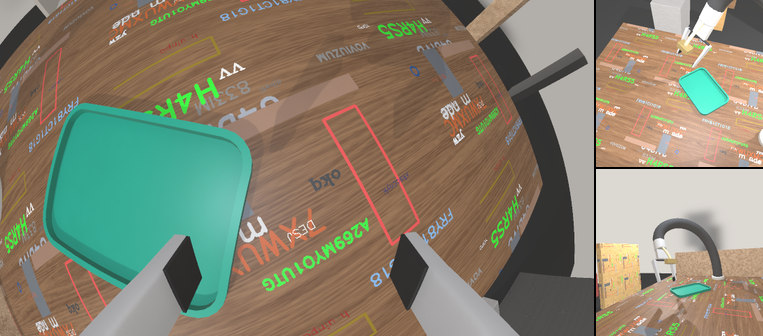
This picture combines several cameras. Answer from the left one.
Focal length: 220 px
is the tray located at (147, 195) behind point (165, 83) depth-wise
No

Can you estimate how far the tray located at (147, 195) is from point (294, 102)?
5.6 inches

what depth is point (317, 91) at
7.2 inches

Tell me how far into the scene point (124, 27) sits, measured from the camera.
6.7 inches

